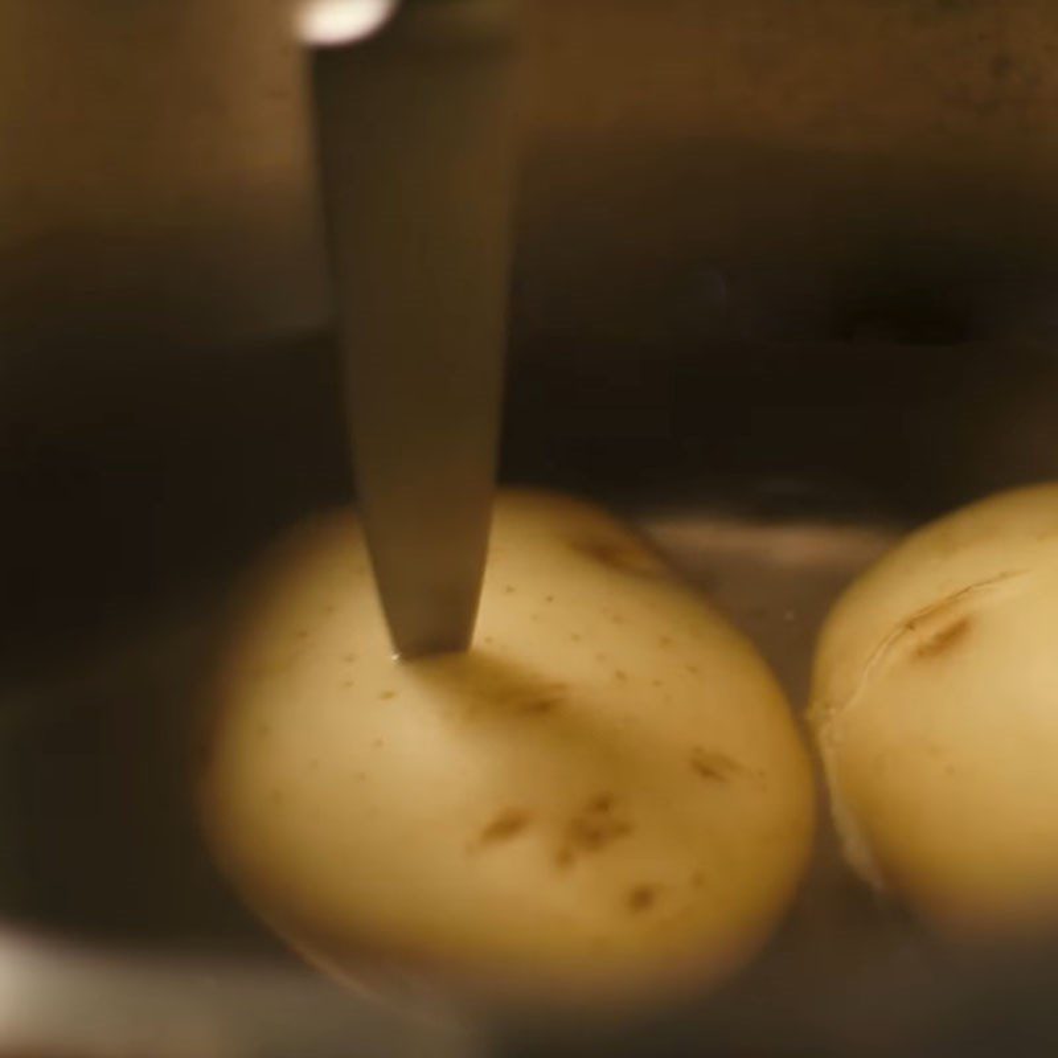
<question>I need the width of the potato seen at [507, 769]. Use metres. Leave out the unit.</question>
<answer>0.052</answer>
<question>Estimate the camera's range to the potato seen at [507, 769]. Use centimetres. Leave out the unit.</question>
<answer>24.6</answer>
